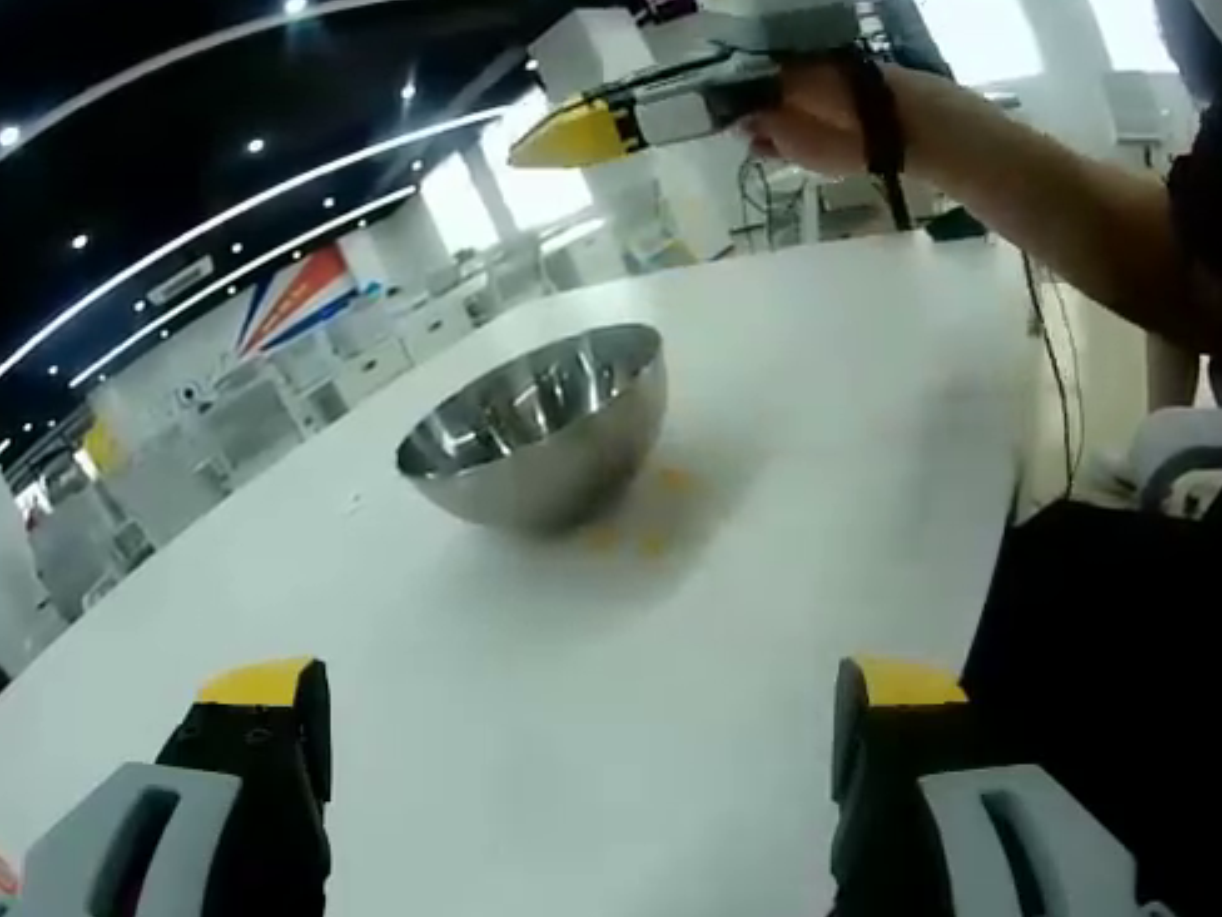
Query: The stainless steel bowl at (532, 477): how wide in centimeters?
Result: 15.6 centimeters.
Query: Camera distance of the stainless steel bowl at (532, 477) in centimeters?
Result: 28.8 centimeters.
